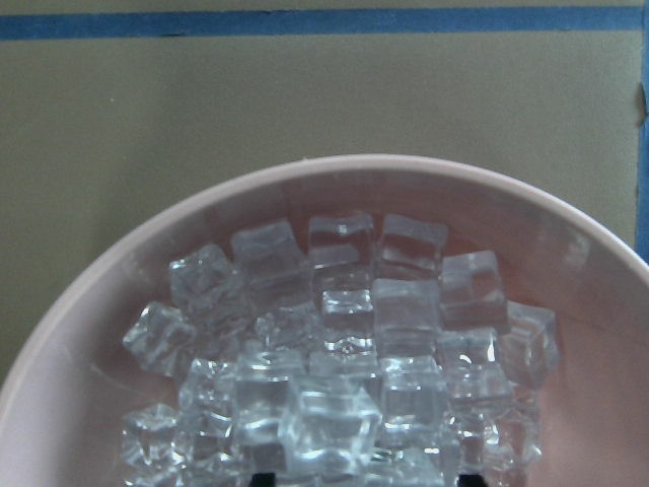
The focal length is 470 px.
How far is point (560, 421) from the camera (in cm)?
18.4
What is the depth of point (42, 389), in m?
0.124
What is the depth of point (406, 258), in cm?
16.9
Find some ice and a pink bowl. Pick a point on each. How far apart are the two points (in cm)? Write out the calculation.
Ice: pixel (411, 244), depth ≈ 16.8 cm
Pink bowl: pixel (73, 383), depth ≈ 13.8 cm
Gap across the image ≈ 11.3 cm
Depth gap = 16.8 - 13.8 = 3.0 cm
Total distance = sqrt(gap across the image^2 + depth gap^2) = sqrt(11.3^2 + 3.0^2) = 11.7 cm
